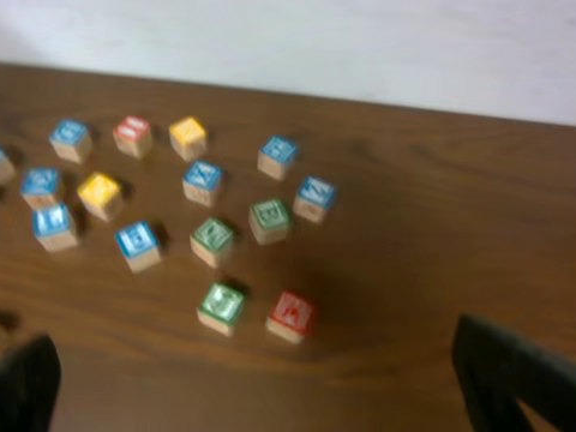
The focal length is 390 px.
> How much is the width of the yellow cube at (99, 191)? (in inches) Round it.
2 inches
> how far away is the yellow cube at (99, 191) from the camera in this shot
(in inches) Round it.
15 inches
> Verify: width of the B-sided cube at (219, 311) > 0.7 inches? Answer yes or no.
yes
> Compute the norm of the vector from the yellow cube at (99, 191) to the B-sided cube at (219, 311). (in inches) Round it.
7 inches
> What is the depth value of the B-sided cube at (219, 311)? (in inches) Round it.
13 inches
